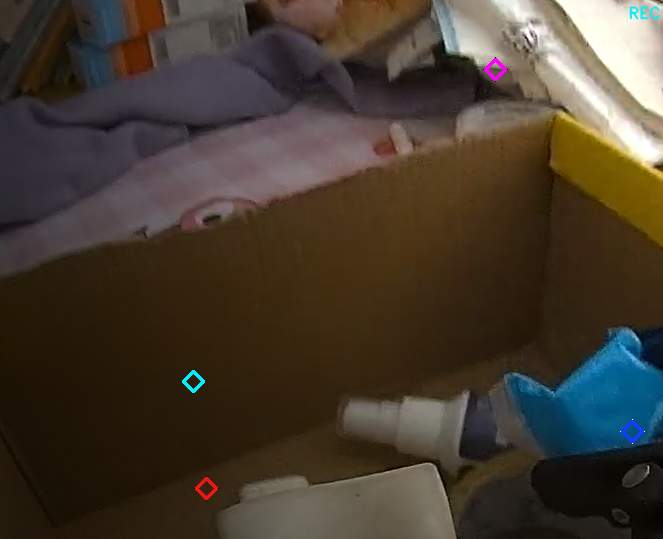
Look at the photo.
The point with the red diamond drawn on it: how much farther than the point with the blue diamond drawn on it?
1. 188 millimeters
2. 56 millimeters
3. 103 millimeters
3.
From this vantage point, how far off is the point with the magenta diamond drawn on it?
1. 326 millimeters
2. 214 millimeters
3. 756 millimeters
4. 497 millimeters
4.
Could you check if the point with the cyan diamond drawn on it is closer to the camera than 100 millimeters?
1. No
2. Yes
1.
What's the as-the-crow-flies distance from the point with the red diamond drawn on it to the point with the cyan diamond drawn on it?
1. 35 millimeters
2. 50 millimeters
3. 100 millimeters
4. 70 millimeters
2.
